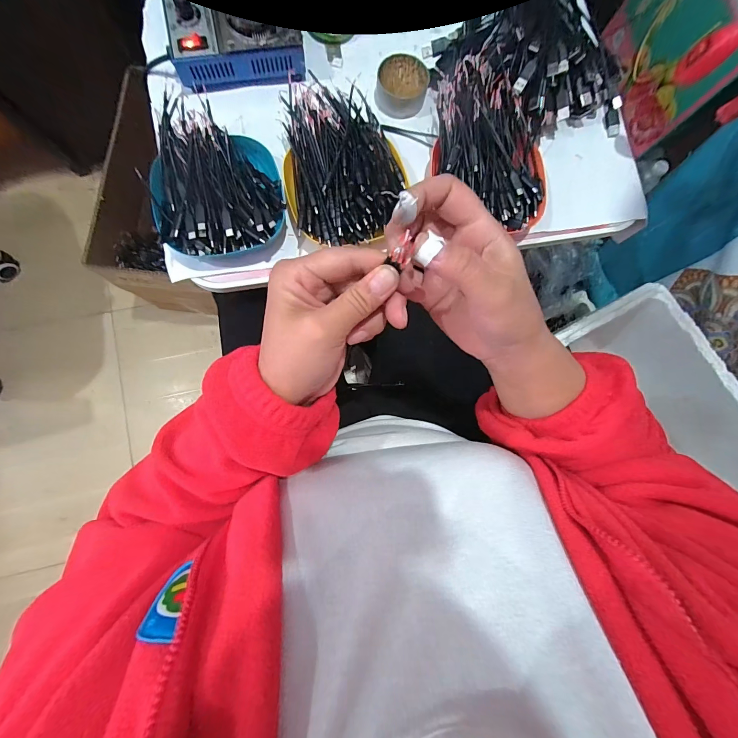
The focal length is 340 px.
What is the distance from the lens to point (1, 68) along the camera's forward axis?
1.975 ft

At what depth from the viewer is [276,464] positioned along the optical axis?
228 millimetres

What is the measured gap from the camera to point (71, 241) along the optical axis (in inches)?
34.10

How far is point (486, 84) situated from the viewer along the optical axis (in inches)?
15.30

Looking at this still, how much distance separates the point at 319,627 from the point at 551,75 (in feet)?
1.908

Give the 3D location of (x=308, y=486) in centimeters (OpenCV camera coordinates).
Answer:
(-4.5, 8.9, 25.4)

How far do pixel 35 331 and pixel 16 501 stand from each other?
16.04 inches

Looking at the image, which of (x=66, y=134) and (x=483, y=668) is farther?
(x=66, y=134)

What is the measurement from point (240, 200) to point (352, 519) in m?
0.340

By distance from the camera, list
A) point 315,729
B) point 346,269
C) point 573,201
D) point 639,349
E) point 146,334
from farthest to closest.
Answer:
1. point 146,334
2. point 639,349
3. point 573,201
4. point 346,269
5. point 315,729

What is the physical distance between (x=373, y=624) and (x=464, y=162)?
0.430 m

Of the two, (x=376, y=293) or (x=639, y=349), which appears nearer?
(x=376, y=293)

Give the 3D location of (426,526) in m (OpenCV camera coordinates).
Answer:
(0.038, 0.105, 0.225)

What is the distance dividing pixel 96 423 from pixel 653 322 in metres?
1.227

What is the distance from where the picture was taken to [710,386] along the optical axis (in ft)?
1.816

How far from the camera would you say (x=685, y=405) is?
60.2cm

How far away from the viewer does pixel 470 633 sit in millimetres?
174

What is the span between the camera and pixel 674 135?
74.7 cm

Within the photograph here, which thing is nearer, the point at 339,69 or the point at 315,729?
the point at 315,729

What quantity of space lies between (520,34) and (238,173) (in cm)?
35.9

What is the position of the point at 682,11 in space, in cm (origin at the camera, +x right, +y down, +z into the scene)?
(57.1, -65.1, 61.7)

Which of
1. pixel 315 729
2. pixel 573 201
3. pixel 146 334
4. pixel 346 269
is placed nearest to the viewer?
pixel 315 729

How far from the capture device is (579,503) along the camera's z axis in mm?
230
